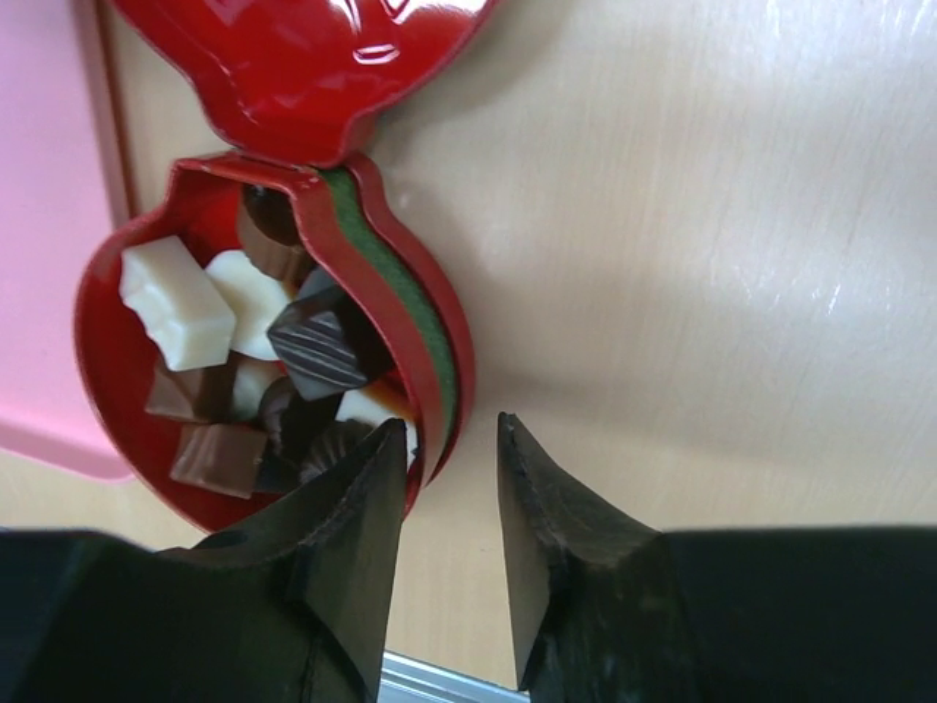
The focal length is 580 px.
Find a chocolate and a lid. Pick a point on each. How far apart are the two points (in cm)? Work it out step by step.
Chocolate: pixel (220, 454), depth ~ 17.4 cm
Lid: pixel (295, 76), depth ~ 13.8 cm
Gap in the image plane ~ 10.3 cm
Depth gap = 17.4 - 13.8 = 3.6 cm
Straight-line distance = sqrt(gap in the image plane**2 + depth gap**2) = sqrt(10.3**2 + 3.6**2) = 10.9 cm
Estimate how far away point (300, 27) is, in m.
0.13
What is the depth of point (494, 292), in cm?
16.2
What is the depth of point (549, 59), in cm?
13.4
